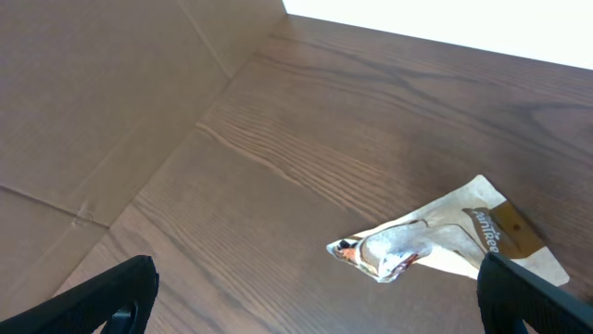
The camera is separated from the surface at (x=96, y=199) by 51 cm.
From where the picture was taken, the surface at (x=46, y=278) is about 50 cm away.
For the surface at (x=18, y=167) versus the surface at (x=471, y=251), the deeper object is the surface at (x=18, y=167).
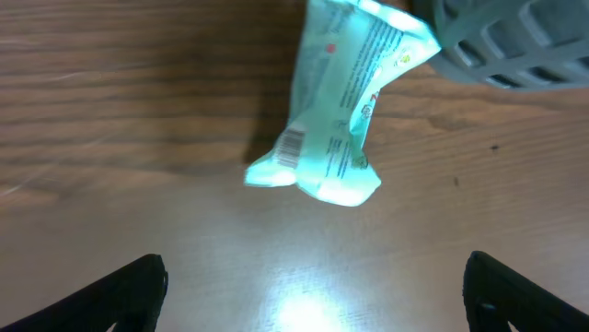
The camera is separated from the surface at (x=306, y=221) by 20 cm.
From where the picture was taken, the surface at (x=395, y=166) is about 20 cm away.
For the surface at (x=505, y=46) versus the surface at (x=37, y=17), the deeper object is the surface at (x=37, y=17).
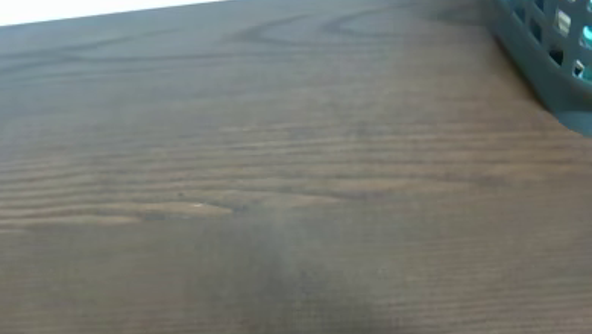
The camera is separated from the surface at (x=381, y=85) by 42 cm.
From where the picture was taken, the surface at (x=381, y=34) is about 49 cm away.
For the surface at (x=243, y=37) versus the surface at (x=509, y=242), the deeper object is the surface at (x=243, y=37).
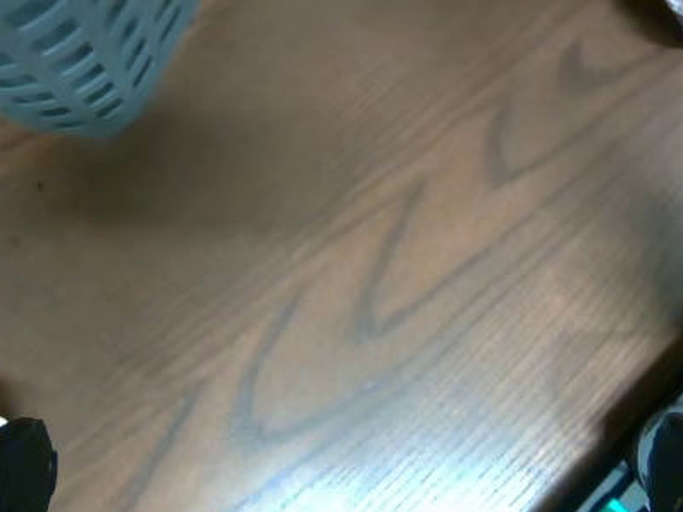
The camera is separated from the surface at (x=24, y=505) by 9 cm.
From where the picture was taken, the surface at (x=301, y=390) is about 35 cm away.
